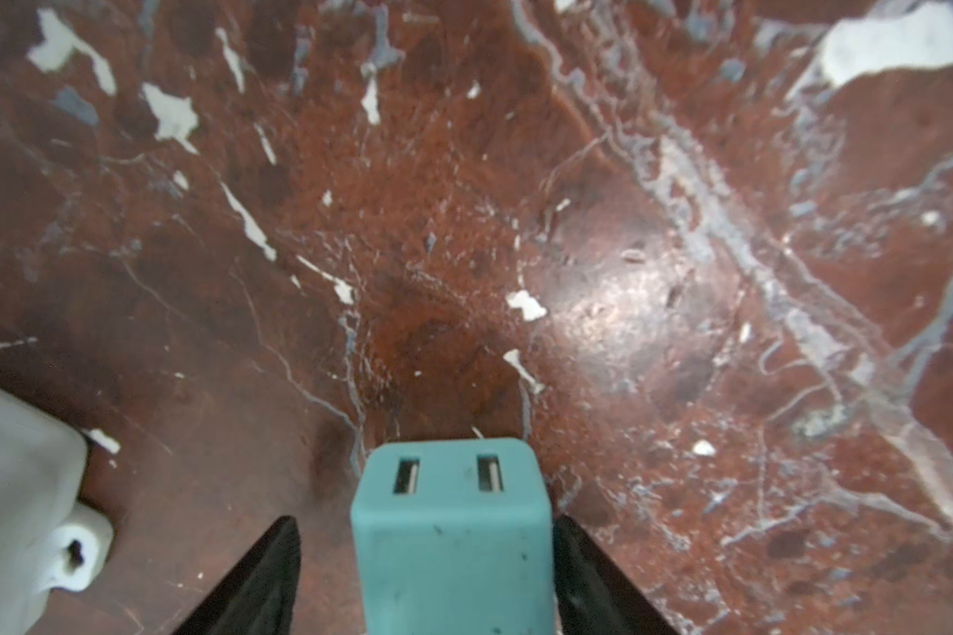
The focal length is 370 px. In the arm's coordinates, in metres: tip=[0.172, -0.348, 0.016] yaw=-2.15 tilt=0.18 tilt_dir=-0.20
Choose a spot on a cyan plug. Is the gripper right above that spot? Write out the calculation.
Cyan plug: pixel (451, 513)
Where the gripper would land: (422, 542)
Error right in the picture ~ 0.006 m
Error up in the picture ~ 0.023 m
Picture right, in the arm's axes = (cos(yaw), sin(yaw)) = (cos(-2.15), sin(-2.15)) = (-0.547, -0.837)
Picture up, in the arm's axes = (-sin(yaw), cos(yaw)) = (0.837, -0.547)
Move = error right * picture right + error up * picture up = 0.006 * (-0.547, -0.837) + 0.023 * (0.837, -0.547) = (0.016, -0.018) m
Goal = tip + move = (0.172, -0.348) + (0.016, -0.018) = (0.188, -0.366) m
Length of the move = sqrt(0.016**2 + (-0.018)**2) = 0.024 m
Lined up (within 0.02 m)? 0.024 >= 0.02, so no
